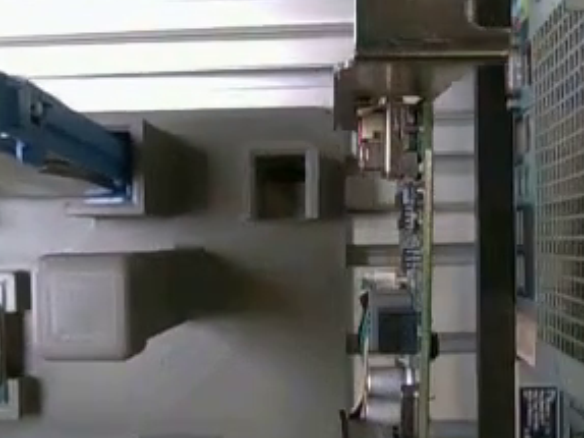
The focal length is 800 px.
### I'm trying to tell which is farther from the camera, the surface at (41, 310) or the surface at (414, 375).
the surface at (41, 310)

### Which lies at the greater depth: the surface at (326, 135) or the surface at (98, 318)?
the surface at (326, 135)

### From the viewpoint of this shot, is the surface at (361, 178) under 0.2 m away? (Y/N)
N

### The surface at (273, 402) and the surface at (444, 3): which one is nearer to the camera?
the surface at (444, 3)

